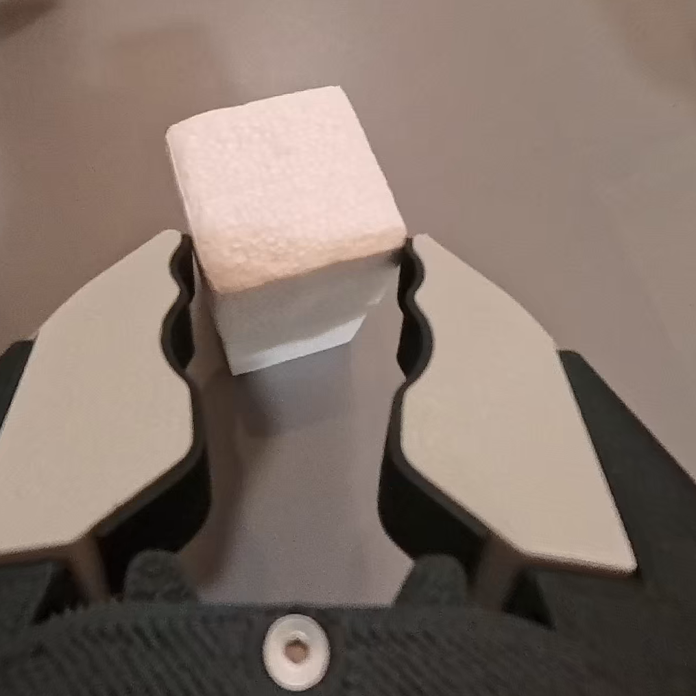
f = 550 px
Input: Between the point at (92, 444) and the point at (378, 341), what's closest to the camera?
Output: The point at (92, 444)
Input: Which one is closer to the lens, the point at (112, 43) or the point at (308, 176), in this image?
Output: The point at (308, 176)
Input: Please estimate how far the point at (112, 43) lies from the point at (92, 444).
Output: 0.246 m
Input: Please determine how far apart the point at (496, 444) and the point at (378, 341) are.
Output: 0.144 m
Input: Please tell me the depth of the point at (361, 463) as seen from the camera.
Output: 0.212 m
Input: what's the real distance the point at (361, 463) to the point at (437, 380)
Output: 0.128 m
